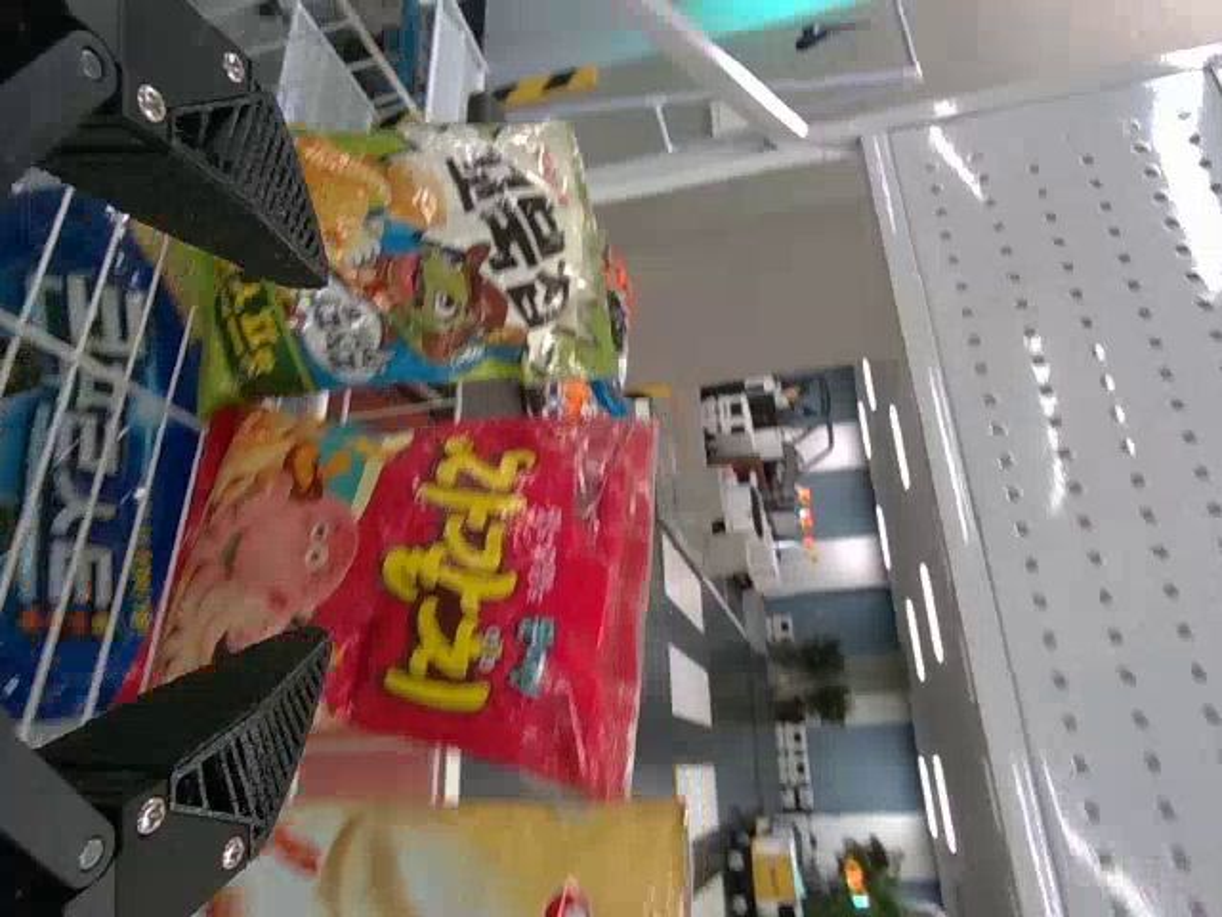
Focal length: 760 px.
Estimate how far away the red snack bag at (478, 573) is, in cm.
34.2
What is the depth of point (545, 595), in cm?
31.2
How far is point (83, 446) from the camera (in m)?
0.359
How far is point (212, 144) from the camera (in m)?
0.114
